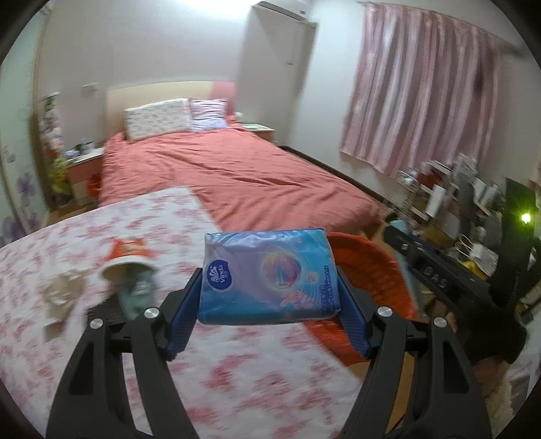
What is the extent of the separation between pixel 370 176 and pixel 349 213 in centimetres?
163.7

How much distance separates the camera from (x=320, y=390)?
0.581 ft

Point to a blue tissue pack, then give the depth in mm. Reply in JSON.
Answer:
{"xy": [266, 275], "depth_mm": 100}

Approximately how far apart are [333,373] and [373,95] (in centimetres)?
259.1

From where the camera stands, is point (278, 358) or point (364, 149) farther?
point (364, 149)

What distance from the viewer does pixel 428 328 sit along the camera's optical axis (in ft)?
0.20

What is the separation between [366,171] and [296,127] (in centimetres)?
128.6

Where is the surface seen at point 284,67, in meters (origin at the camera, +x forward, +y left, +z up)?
(2.325, -0.212, 2.156)

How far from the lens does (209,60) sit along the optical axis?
173.4 cm

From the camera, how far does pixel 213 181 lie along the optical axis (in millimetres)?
1090

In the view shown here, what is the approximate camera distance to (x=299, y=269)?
0.10 m

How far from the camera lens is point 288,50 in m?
2.18

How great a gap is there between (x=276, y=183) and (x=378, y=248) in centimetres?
84.7

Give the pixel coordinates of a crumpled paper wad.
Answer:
(62, 289)

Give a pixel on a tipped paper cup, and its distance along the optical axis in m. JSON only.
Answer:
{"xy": [129, 249], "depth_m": 0.255}

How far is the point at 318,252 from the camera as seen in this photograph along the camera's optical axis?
10.7 centimetres

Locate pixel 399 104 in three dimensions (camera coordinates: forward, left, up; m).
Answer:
(1.667, -1.416, 1.262)

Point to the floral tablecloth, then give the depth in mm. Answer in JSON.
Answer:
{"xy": [101, 229], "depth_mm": 321}

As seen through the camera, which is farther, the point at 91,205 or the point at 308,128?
the point at 308,128

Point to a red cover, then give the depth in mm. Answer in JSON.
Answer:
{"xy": [230, 172], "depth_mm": 1216}

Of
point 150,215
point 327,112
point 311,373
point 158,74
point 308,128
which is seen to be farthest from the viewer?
point 308,128

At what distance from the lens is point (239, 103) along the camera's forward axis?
7.560 ft

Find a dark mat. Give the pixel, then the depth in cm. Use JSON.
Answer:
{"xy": [104, 310], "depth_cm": 20.2}
